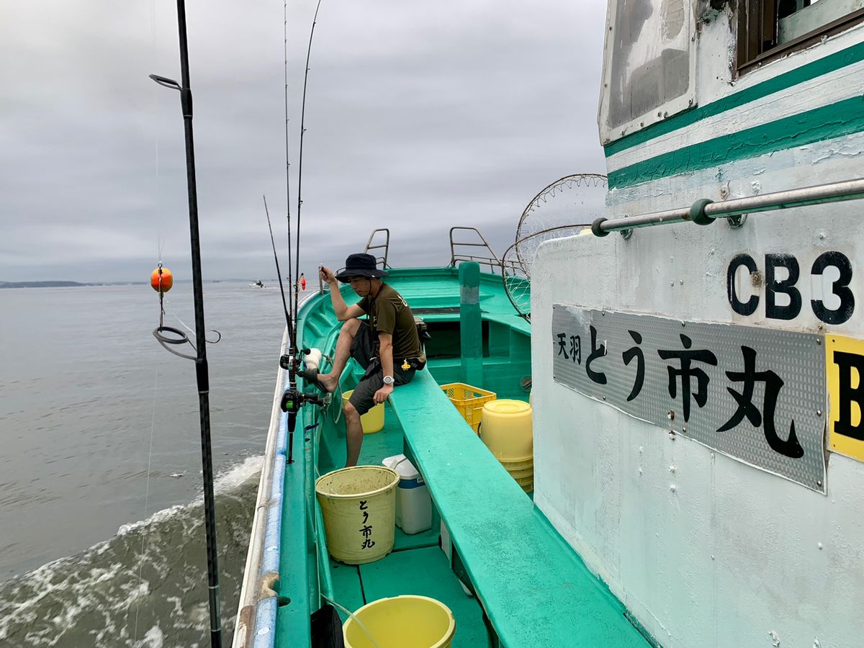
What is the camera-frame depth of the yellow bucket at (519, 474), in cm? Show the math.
Edge pixels: (507, 472), (532, 468)
Actual size parallel to the image plane ≈ 21.4 cm
Apparent size = √((532 − 507)² + (472 − 468)²) = 25 px
Focal length ≈ 520 px
Depth = focal length × actual size / apparent size = 520 × 21.4 / 25 = 445.1 cm
